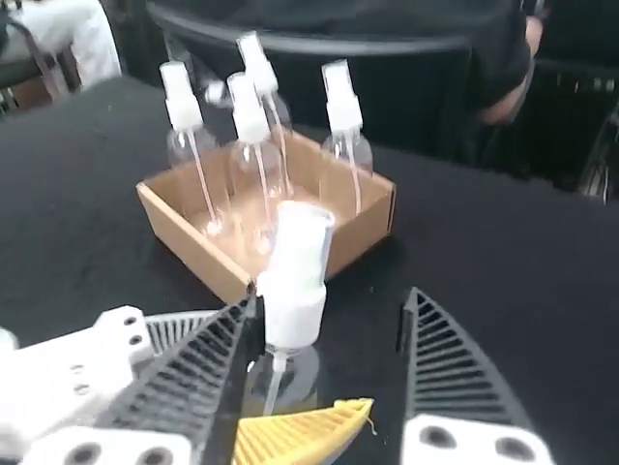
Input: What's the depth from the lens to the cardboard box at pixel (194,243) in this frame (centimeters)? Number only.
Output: 30.5
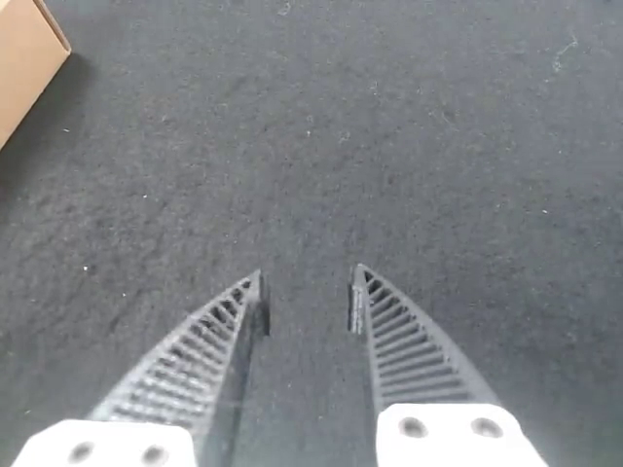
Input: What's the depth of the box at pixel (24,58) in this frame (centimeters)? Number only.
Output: 24.6
